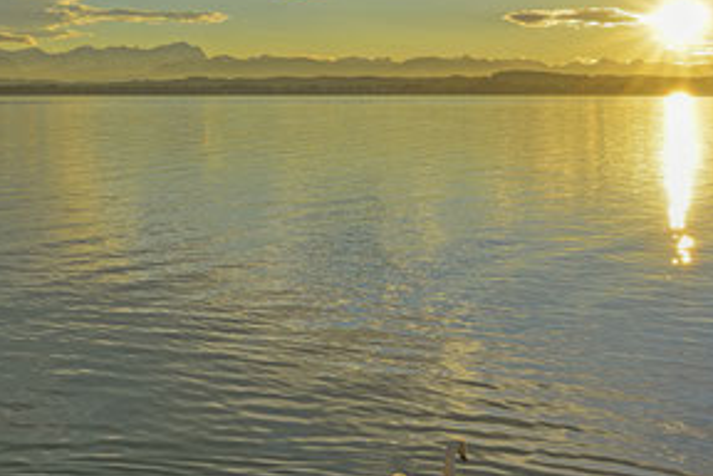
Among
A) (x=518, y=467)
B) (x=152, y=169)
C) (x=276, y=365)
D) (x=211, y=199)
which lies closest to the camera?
(x=518, y=467)

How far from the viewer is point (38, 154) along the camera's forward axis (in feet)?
224

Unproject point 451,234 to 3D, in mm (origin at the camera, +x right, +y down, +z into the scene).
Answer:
(3512, -171, 33976)

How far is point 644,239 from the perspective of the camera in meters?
33.4

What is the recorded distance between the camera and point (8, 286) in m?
25.2

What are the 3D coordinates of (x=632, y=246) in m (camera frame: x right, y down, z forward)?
(9.56, 0.27, 31.96)

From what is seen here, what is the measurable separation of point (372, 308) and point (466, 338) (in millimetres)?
3267

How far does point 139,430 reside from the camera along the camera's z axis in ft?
49.2

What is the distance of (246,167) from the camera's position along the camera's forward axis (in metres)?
58.5

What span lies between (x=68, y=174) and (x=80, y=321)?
112 feet

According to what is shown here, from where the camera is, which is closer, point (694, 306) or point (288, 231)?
point (694, 306)

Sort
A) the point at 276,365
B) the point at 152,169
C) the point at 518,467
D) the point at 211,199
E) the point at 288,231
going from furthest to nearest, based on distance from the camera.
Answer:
the point at 152,169, the point at 211,199, the point at 288,231, the point at 276,365, the point at 518,467

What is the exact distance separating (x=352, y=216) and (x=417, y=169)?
815 inches

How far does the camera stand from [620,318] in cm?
2243

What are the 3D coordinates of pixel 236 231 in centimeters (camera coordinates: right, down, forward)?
(-441, -26, 3387)

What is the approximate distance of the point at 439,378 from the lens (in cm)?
1777

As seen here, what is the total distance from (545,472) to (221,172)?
43768 millimetres

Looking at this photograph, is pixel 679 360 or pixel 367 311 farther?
pixel 367 311

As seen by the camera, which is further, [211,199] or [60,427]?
[211,199]

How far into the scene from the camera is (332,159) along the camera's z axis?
63.9 meters

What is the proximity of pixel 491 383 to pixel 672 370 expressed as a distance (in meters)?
3.78

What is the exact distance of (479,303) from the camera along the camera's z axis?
23796 millimetres

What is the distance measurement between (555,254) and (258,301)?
37.3 ft
